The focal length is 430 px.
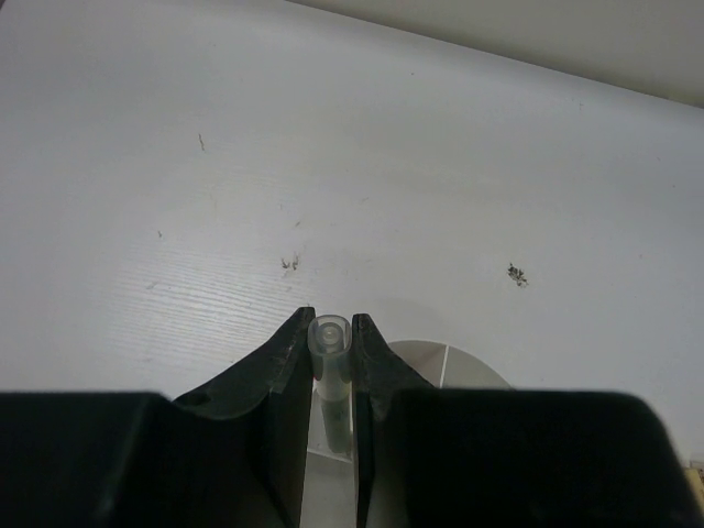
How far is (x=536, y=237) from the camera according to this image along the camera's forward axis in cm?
39.5

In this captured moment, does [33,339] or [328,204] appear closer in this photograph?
[33,339]

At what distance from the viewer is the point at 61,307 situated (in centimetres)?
30.0

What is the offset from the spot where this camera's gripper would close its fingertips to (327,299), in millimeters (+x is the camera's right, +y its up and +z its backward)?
(-10, -6, -188)

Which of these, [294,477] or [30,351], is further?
[30,351]

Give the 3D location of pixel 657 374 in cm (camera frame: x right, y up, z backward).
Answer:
(26.9, -9.0, -36.9)

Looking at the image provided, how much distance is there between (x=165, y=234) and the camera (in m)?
0.33

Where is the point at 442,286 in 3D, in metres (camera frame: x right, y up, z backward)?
(0.079, -0.013, -0.360)

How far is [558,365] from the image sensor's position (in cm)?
35.4

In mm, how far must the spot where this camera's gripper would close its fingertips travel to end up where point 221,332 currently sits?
188

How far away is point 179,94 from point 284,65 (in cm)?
10.2

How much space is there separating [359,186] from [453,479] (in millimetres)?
359

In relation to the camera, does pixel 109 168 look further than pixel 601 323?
No

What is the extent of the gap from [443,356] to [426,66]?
32.8 cm

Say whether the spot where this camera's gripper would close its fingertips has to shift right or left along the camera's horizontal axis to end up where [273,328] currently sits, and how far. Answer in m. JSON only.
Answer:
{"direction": "left", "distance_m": 0.050}

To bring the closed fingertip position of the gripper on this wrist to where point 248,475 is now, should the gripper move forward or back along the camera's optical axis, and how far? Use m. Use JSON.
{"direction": "back", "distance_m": 0.091}

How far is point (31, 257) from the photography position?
1.008ft

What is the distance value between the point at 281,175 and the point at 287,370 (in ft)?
0.97

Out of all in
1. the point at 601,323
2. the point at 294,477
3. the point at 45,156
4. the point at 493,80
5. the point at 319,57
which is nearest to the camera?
the point at 294,477

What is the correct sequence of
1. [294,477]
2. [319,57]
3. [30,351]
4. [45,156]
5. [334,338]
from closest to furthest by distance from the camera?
[294,477] < [334,338] < [30,351] < [45,156] < [319,57]

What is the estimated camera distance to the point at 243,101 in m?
0.39

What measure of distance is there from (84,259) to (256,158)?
15.5cm

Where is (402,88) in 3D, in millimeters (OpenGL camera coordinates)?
(54, 181, -426)

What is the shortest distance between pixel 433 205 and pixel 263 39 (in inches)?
9.16

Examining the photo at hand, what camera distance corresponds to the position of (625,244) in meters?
0.41

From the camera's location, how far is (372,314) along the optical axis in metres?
0.34

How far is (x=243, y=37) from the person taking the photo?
1.351ft
